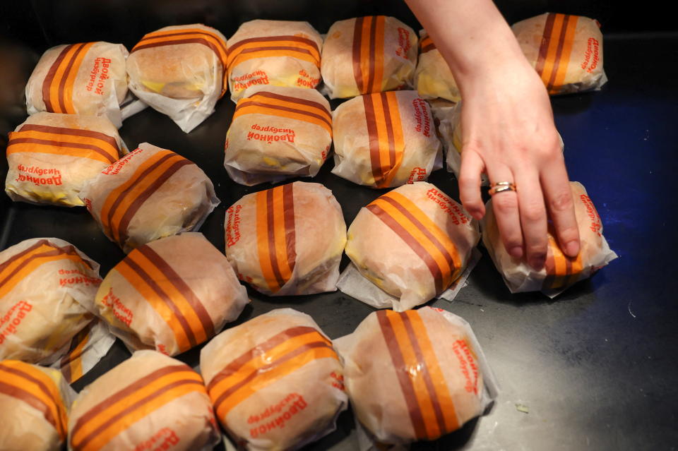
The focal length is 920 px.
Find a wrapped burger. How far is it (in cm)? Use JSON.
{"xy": [171, 294], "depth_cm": 69.7}
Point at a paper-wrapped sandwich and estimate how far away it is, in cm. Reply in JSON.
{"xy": [415, 375], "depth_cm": 64.8}
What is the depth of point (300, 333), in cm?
67.8
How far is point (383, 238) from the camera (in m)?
0.72
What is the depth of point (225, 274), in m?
0.72
